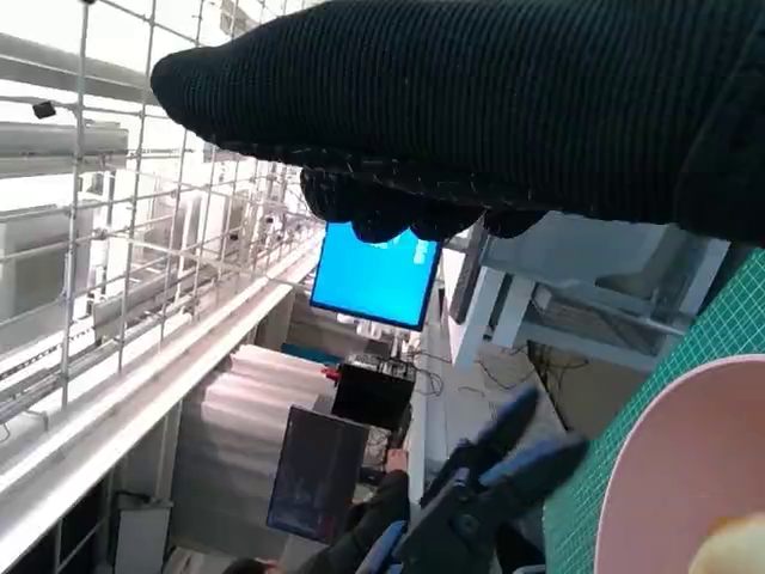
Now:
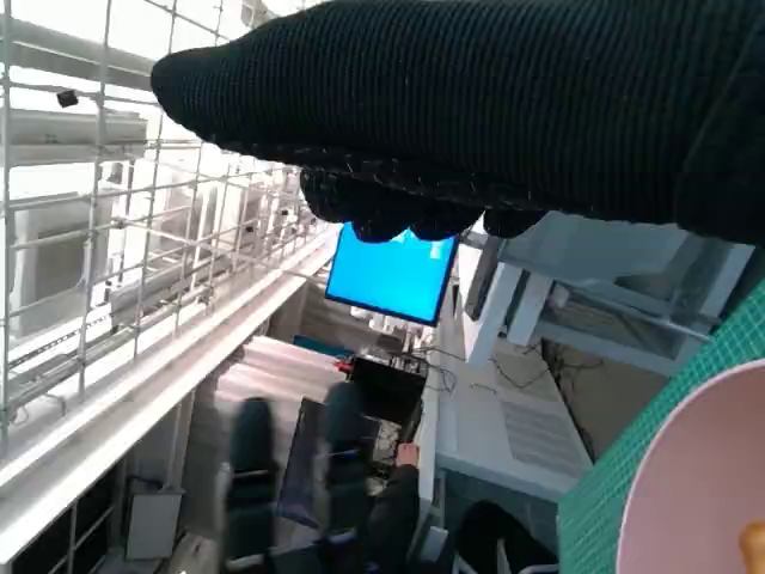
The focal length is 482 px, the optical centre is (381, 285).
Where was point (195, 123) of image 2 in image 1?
on the gripper
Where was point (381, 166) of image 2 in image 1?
on the gripper
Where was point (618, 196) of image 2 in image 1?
on the gripper
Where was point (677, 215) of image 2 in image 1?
on the gripper
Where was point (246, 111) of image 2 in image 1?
on the gripper
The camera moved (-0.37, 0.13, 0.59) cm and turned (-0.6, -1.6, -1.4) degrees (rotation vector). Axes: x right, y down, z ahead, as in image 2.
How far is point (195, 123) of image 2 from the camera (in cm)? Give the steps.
Same point in image 1: it moves with the camera, so can't triangulate
Estimated depth ≈ 7.8 cm
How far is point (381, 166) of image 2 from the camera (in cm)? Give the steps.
Same point in image 1: it moves with the camera, so can't triangulate
Estimated depth ≈ 7.2 cm
